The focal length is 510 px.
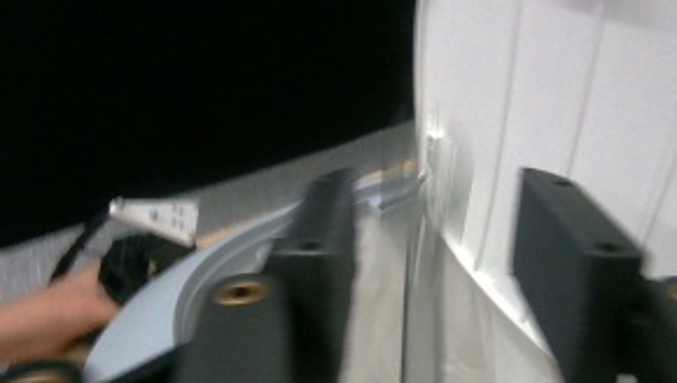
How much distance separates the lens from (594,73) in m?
0.14

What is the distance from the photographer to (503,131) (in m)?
0.19

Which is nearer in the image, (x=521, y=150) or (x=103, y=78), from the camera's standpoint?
(x=521, y=150)

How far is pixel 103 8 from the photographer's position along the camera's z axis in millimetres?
1018

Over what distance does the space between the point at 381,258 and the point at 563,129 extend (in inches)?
5.19

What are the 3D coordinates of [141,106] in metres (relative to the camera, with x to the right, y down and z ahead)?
(-0.431, -0.189, 1.163)

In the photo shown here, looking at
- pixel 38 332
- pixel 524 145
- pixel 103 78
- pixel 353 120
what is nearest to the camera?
pixel 524 145

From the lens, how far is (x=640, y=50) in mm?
129

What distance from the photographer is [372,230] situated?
0.26 m

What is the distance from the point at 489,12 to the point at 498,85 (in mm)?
26

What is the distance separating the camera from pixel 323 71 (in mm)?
1338

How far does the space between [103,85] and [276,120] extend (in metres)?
0.41

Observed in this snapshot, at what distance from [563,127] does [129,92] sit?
1.12 metres

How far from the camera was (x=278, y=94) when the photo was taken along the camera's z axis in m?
1.31

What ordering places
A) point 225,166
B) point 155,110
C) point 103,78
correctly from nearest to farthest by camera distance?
1. point 103,78
2. point 155,110
3. point 225,166

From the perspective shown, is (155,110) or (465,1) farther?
(155,110)

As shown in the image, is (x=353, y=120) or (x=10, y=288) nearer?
(x=10, y=288)

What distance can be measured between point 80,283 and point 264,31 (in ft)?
2.92

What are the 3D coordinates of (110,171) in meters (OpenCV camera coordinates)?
(-0.516, -0.046, 1.213)

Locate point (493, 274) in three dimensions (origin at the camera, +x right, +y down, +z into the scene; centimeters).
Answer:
(6.8, 3.6, 21.6)

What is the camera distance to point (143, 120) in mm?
1181

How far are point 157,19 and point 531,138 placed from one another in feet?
3.46

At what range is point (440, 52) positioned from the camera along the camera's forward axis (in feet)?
0.69
